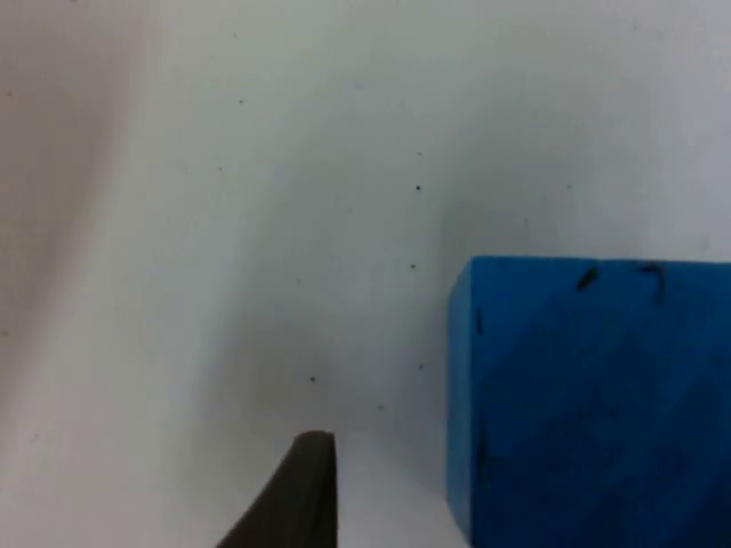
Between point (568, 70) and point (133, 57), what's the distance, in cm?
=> 10.4 cm
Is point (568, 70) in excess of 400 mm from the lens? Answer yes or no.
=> No
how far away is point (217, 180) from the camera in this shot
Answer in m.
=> 0.166 m
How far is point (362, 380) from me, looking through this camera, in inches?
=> 6.1 in
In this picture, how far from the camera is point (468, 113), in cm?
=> 16.5 cm
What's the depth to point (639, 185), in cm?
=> 15.8 cm
